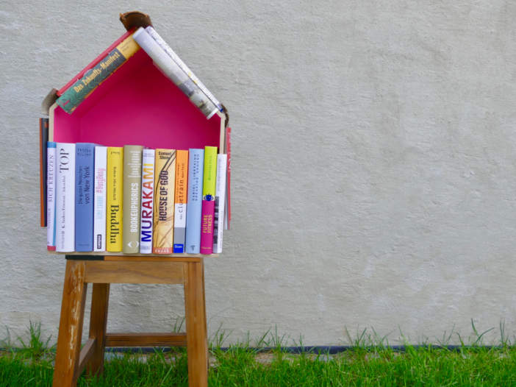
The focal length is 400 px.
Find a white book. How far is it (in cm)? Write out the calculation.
Location: (65, 198)
Edge pixels: (65, 143), (65, 251)
Apparent span = 251 − 143 = 108 px
True span ≈ 21.1 cm
Depth = focal length × true span ÷ apparent span = 400 × 21.1 ÷ 108 = 78.1 cm
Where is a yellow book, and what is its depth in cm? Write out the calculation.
Location: (115, 199)
Edge pixels: (114, 251), (115, 148)
Apparent span = √((115 − 114)² + (251 − 148)²) = 103 px
True span ≈ 20.5 cm
Depth = focal length × true span ÷ apparent span = 400 × 20.5 ÷ 103 = 79.6 cm
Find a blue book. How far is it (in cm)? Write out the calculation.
Location: (84, 196)
Edge pixels: (84, 143), (84, 251)
Apparent span = 251 − 143 = 108 px
True span ≈ 21.1 cm
Depth = focal length × true span ÷ apparent span = 400 × 21.1 ÷ 108 = 78.1 cm
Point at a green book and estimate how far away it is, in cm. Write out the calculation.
Location: (131, 198)
Edge pixels: (130, 253), (133, 145)
Apparent span = √((133 − 130)² + (253 − 145)²) = 108 px
True span ≈ 21.3 cm
Depth = focal length × true span ÷ apparent span = 400 × 21.3 ÷ 108 = 78.9 cm
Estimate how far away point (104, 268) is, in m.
0.81
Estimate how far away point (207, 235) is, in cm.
82.6
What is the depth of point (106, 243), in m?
0.81
